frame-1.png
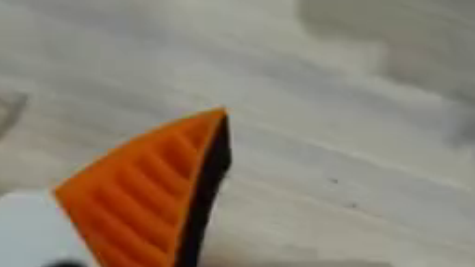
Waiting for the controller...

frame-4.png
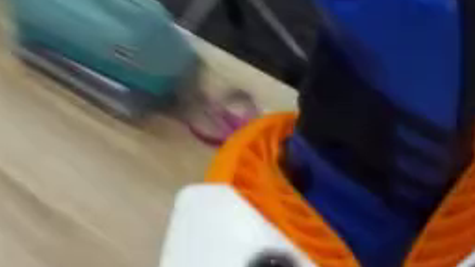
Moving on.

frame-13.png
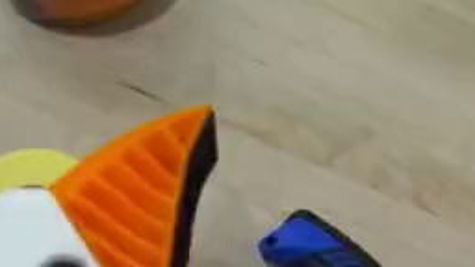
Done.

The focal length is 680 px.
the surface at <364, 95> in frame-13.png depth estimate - 0.527 meters
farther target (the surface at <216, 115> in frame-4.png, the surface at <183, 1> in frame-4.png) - the surface at <183, 1> in frame-4.png
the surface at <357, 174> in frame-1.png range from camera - 0.421 meters
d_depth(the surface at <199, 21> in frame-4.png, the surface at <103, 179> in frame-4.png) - 1.354 meters
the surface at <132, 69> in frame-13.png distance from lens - 0.532 meters
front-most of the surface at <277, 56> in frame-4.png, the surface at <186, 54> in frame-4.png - the surface at <186, 54> in frame-4.png
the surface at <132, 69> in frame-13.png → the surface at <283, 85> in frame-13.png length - 0.113 meters
